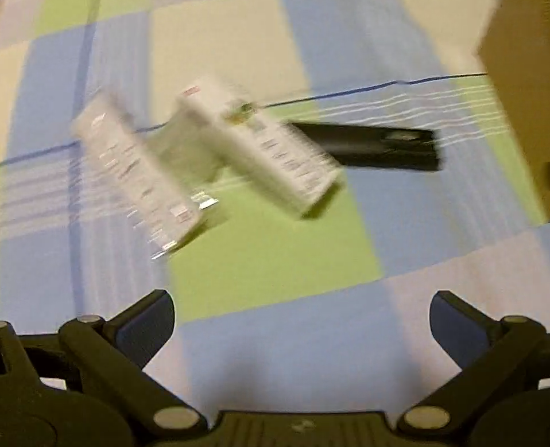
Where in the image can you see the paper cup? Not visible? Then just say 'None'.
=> None
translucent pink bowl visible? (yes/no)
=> no
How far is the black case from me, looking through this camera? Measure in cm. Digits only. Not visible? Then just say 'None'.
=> 32.8
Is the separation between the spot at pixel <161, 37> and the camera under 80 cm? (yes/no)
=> yes
